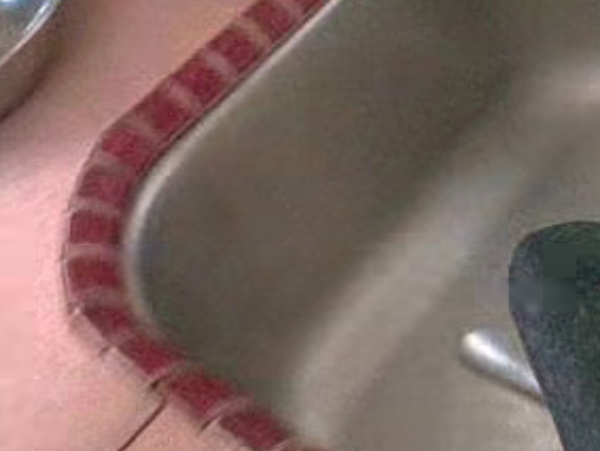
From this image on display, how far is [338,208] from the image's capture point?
366mm

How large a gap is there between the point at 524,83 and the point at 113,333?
27.6 cm

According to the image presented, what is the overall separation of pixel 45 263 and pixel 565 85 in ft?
0.928

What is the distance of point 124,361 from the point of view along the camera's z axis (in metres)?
0.214

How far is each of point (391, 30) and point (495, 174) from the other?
102 mm

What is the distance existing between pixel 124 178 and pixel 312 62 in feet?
0.310

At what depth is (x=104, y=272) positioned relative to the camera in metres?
0.245

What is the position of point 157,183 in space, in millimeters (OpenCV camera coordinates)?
(-48, -14, 284)

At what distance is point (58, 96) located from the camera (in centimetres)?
31.2

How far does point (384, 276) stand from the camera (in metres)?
0.390

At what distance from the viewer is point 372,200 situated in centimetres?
38.2

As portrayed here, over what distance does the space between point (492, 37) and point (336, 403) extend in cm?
18.5

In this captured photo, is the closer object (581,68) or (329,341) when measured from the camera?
(329,341)

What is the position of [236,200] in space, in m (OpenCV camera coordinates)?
(-0.024, -0.009, 0.316)

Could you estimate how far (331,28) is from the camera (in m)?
0.331

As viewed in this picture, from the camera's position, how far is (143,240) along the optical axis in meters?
0.269

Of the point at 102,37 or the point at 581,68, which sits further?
the point at 581,68

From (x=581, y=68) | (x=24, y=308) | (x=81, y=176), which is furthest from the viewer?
(x=581, y=68)

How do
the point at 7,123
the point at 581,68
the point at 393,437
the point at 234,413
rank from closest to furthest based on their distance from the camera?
the point at 234,413, the point at 7,123, the point at 393,437, the point at 581,68

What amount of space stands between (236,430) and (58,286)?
7.7cm

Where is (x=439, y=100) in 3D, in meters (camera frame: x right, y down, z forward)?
(0.062, -0.057, 0.398)

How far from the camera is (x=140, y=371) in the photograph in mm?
211

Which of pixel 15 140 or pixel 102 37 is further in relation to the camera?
pixel 102 37
